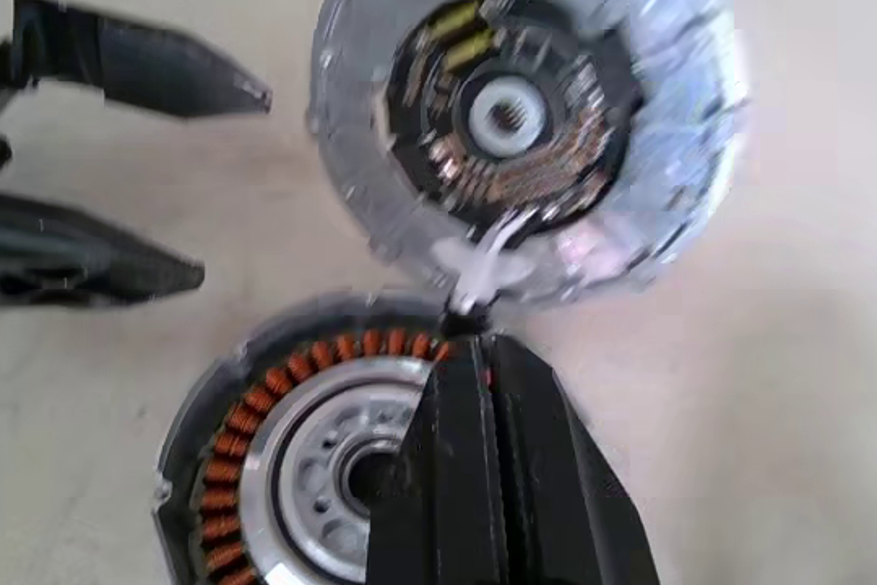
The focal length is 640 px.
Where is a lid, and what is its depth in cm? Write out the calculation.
Pixel: (525, 44)
Endpoints: (311, 64), (742, 116)
Size in the image = sqrt((742 - 311)**2 + (116 - 64)**2) = 434 px
Physical size ~ 8.8 cm
Distance from the camera = focal length * physical size / size in the image = 640 * 8.8 / 434 = 13.0 cm
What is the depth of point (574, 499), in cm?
6.6
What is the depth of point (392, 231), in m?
0.15
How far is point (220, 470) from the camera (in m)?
0.13
